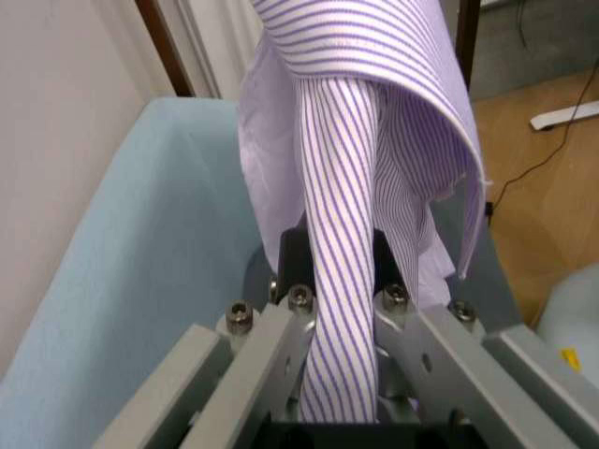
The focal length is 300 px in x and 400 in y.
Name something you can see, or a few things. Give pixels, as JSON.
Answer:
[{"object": "cable", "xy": [563, 140]}, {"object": "striped fabric", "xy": [374, 112]}]

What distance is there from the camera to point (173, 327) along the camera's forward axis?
53.6cm

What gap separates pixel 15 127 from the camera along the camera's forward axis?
0.44m

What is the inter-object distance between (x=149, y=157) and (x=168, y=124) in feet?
0.30

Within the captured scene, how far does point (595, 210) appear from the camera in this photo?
1.09 meters

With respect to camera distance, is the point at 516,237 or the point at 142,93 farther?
the point at 516,237

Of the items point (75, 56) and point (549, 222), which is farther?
point (549, 222)

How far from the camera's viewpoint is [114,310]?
43.1 cm

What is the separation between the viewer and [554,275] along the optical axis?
1.01 meters

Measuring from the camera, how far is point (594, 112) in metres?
1.28

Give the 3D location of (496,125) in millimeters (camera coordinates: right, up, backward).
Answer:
(919, 348, -1386)

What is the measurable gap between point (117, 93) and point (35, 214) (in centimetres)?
30.6

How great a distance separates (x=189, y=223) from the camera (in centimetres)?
63.0

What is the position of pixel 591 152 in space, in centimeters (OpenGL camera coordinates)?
(117.8, 22.3, -120.1)

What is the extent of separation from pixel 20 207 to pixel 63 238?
0.234 ft

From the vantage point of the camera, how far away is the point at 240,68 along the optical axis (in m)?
1.13

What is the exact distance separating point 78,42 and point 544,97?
1.78m

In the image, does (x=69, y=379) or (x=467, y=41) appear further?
(x=467, y=41)
